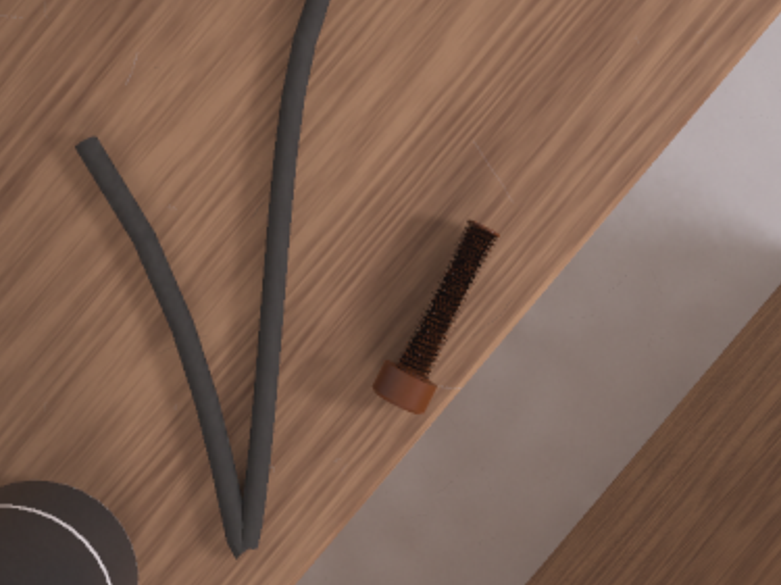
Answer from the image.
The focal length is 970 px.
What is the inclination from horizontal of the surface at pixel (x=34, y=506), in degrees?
90
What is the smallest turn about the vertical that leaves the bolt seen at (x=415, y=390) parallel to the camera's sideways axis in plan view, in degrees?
64
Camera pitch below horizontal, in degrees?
87
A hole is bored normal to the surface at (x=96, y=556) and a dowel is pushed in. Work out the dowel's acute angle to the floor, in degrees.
0
